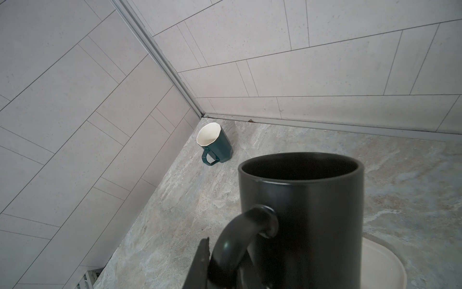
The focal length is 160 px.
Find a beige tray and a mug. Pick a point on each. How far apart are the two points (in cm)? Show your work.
Beige tray: pixel (382, 268), depth ≈ 26.5 cm
Mug: pixel (215, 148), depth ≈ 47.8 cm
Difference in the image plane ≈ 34.3 cm
Depth difference = 47.8 − 26.5 = 21.3 cm
Distance = √(difference in the image plane² + depth difference²) = √(34.3² + 21.3²) = 40.4 cm
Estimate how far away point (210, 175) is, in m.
0.55
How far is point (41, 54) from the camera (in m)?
0.41
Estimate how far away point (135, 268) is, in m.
0.50
